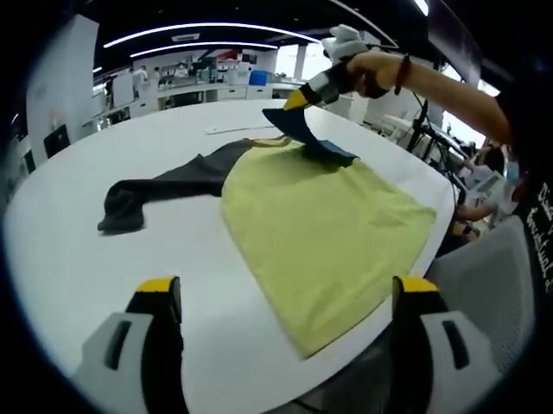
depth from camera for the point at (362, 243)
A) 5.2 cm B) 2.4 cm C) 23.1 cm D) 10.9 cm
C

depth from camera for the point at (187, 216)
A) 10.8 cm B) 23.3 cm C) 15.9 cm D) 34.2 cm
B

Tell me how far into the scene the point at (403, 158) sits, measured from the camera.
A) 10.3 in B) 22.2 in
B

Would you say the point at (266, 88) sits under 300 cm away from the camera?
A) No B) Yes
B

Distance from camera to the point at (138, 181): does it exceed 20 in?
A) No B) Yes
A

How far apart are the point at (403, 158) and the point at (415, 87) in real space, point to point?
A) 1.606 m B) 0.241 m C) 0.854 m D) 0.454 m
D

